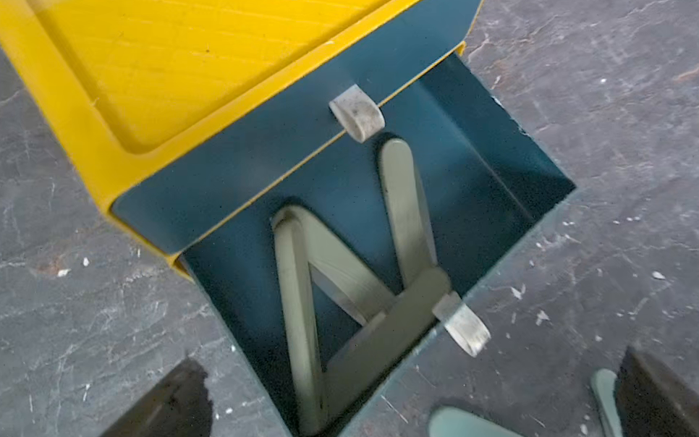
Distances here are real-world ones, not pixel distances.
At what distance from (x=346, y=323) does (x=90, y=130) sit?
0.567 feet

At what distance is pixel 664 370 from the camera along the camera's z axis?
0.084 m

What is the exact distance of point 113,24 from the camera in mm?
174

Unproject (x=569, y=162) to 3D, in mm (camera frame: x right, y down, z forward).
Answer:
(196, -46, 409)

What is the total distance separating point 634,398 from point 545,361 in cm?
29.6

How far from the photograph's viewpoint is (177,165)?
16.6 cm

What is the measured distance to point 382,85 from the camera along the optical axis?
227 mm

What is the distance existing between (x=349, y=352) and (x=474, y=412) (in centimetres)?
13.2

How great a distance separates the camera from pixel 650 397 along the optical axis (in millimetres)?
86

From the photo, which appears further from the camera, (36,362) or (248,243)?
(36,362)

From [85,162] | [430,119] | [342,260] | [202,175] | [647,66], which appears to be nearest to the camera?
[85,162]

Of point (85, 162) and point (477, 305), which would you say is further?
point (477, 305)

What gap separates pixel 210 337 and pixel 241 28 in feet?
0.784

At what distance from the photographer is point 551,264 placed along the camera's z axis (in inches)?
15.16

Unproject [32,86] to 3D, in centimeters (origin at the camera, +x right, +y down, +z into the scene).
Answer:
(-10.2, -4.2, 16.9)

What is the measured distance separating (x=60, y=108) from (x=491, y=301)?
305mm

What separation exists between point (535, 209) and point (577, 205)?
0.396 ft

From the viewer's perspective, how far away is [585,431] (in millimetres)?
355

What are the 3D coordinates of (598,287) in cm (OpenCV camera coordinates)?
(20.0, 5.1, 38.1)

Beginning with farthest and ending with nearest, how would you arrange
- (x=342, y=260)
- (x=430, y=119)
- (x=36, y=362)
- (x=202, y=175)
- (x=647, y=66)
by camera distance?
(x=647, y=66)
(x=36, y=362)
(x=430, y=119)
(x=342, y=260)
(x=202, y=175)

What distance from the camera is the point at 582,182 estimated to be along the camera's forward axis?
405 millimetres

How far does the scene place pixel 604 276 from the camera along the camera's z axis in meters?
0.384

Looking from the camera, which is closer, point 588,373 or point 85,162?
point 85,162
